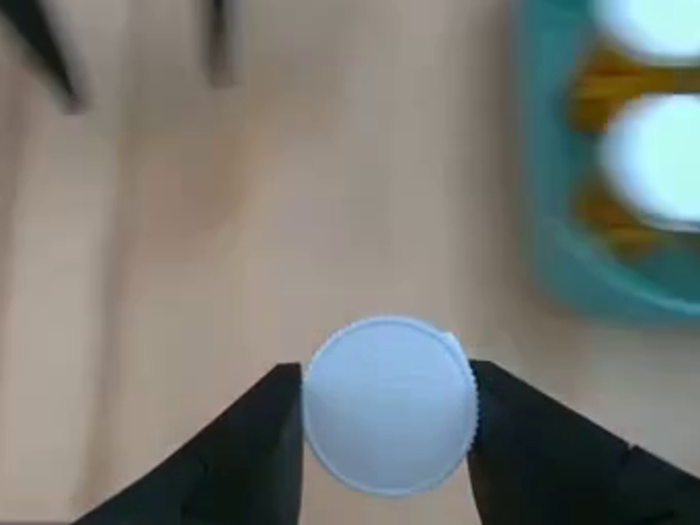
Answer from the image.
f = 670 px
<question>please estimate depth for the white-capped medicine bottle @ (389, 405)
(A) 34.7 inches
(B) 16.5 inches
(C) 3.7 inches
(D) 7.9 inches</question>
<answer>C</answer>
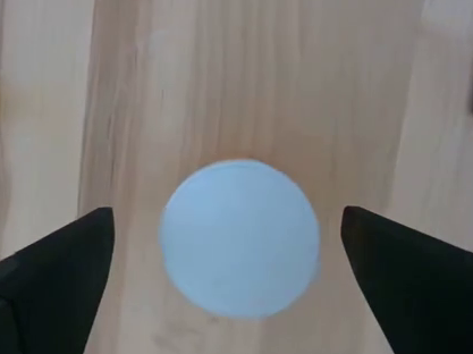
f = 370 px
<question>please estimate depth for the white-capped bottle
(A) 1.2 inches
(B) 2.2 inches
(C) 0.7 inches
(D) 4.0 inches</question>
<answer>D</answer>
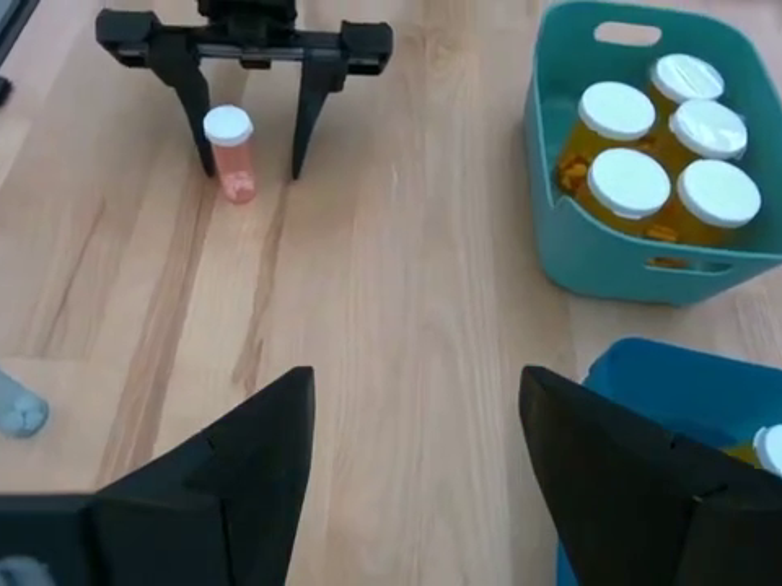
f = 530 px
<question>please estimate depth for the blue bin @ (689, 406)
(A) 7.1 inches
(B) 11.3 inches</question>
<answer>B</answer>
